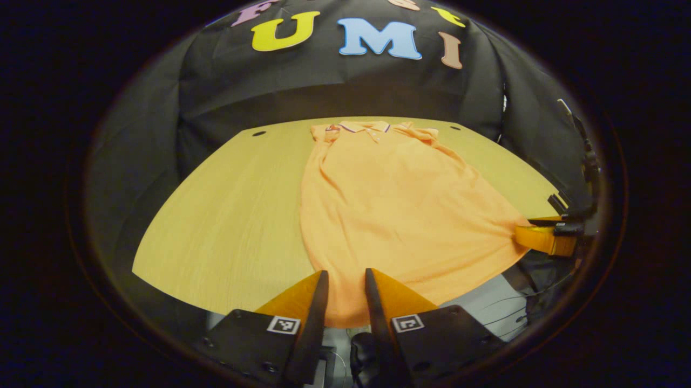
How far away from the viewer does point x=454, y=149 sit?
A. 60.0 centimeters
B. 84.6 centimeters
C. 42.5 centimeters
C. 42.5 centimeters
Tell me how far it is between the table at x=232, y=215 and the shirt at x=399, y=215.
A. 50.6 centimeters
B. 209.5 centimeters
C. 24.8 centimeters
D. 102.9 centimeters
C. 24.8 centimeters
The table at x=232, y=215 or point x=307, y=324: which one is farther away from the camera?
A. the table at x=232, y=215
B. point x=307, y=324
A. the table at x=232, y=215
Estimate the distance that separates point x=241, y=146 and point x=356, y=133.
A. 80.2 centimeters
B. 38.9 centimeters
B. 38.9 centimeters
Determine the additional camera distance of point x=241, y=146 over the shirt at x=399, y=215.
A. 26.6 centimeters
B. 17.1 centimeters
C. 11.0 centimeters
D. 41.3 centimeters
A. 26.6 centimeters
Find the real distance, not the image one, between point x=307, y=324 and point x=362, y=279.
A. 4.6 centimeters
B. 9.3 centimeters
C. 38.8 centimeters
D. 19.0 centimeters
B. 9.3 centimeters
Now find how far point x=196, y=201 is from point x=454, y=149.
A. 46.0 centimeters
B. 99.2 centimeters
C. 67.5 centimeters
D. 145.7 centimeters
C. 67.5 centimeters
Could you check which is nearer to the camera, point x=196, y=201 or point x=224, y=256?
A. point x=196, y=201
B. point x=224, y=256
B. point x=224, y=256
